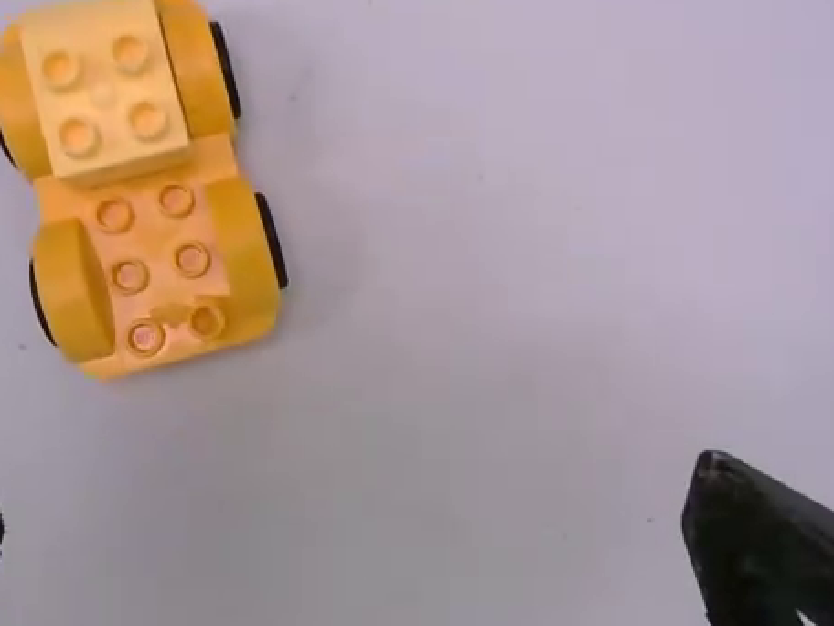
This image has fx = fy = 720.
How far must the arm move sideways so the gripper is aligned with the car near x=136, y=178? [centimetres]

5.1cm to the left.

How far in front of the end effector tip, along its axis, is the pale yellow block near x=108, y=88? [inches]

3.7in.

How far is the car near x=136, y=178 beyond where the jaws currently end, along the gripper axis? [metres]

0.099m.

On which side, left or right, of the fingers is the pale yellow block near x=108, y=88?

Left.

